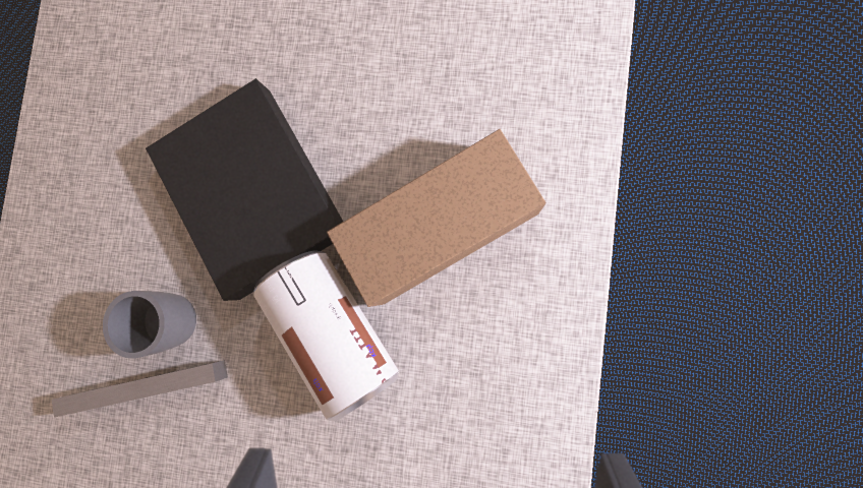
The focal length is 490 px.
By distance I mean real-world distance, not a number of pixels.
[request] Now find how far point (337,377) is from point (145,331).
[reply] ~8.0 inches
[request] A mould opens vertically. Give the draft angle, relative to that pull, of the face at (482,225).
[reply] ~90 deg
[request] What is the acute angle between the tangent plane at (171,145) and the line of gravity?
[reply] ~90 deg
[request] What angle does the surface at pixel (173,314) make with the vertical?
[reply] ~2 deg
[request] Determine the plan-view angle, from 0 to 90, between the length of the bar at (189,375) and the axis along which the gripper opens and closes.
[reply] ~13 deg
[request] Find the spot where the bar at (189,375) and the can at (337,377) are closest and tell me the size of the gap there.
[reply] ~2.8 inches
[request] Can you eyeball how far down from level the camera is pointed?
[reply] ~82 deg
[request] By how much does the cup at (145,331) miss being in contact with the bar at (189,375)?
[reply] ~0.8 inches
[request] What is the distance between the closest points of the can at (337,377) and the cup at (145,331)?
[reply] ~2.9 inches
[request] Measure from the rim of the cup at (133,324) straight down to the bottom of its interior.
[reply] ~1.6 inches
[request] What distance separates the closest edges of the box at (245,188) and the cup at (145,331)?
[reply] ~1.5 inches
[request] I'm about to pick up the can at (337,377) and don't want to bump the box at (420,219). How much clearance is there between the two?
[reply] ~0.5 inches
